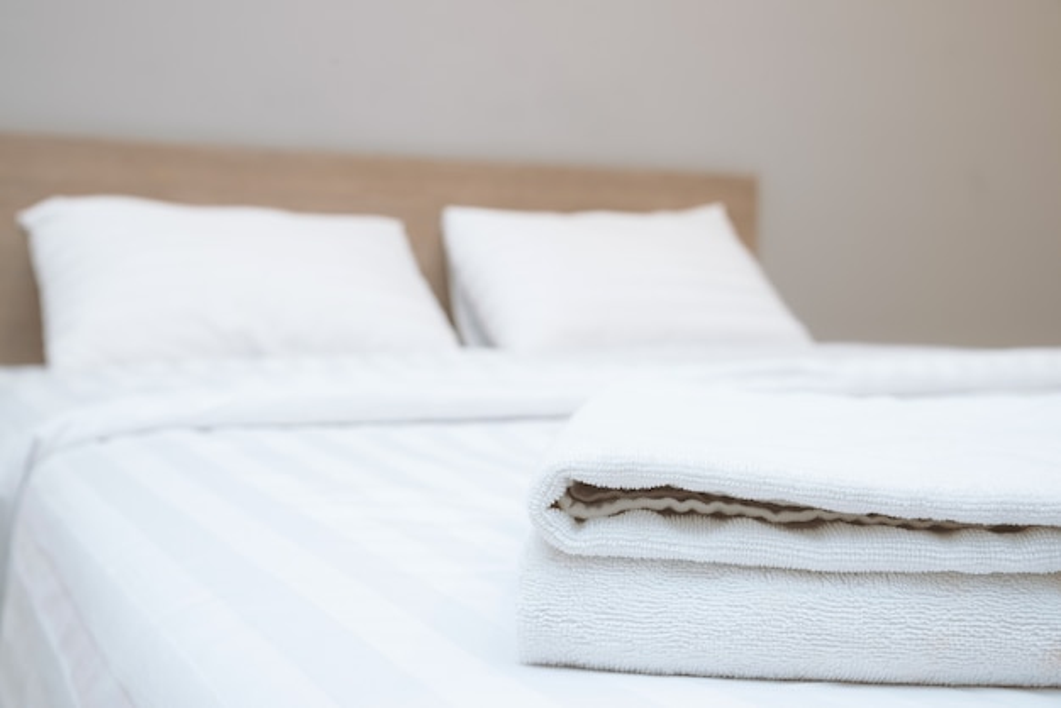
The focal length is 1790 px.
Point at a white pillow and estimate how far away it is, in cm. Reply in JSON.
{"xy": [222, 282], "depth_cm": 289.3}
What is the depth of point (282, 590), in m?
1.721
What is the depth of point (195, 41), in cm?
330.1
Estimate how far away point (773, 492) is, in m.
1.592
